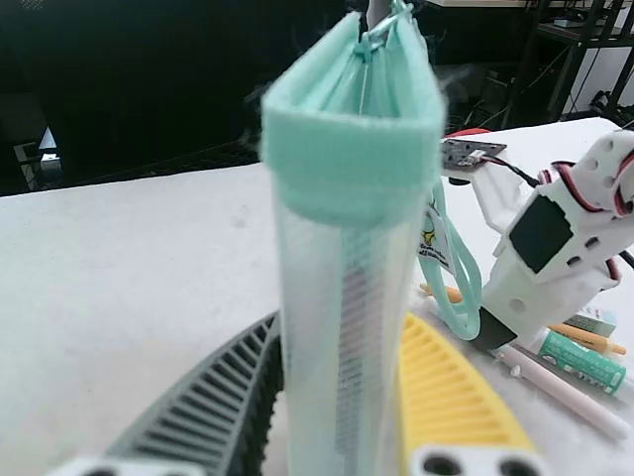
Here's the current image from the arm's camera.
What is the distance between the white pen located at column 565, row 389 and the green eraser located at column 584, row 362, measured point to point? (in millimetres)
21 mm
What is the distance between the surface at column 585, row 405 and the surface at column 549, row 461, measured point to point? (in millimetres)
45 mm
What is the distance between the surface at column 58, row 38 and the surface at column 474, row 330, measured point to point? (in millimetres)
523 mm
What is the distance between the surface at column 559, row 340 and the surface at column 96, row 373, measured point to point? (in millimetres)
283 mm
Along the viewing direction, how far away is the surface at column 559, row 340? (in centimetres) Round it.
28 cm
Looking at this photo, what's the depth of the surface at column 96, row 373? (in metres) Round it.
0.27 m
